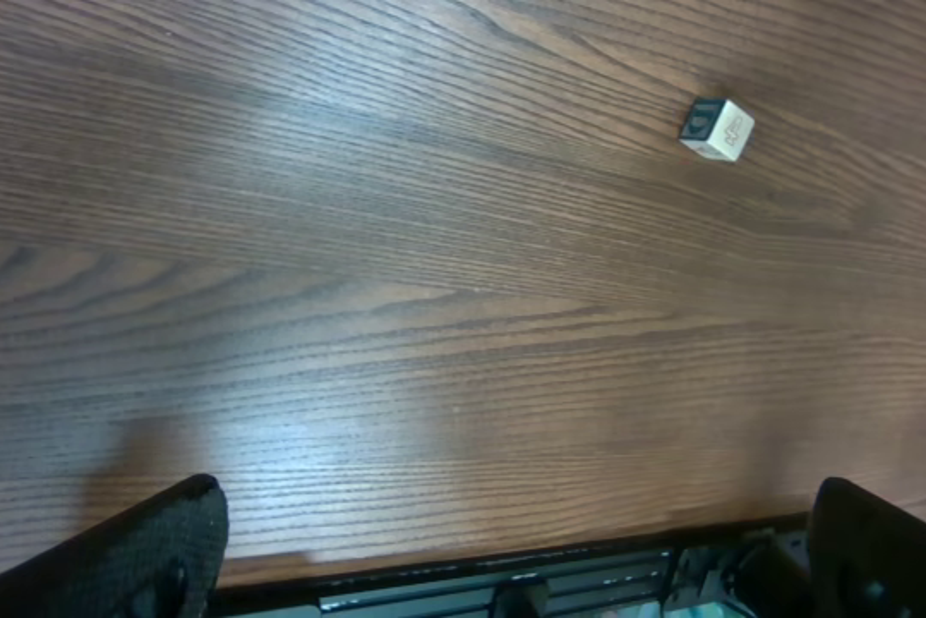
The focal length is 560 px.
The approach depth from the fingertips to the block is about 29.9 centimetres.
I need to move sideways to line up with the block, and the move is 13.3 centimetres right.
Looking through the wrist camera, the vertical separation between the gripper's forward line and the block is 1.6 centimetres up.
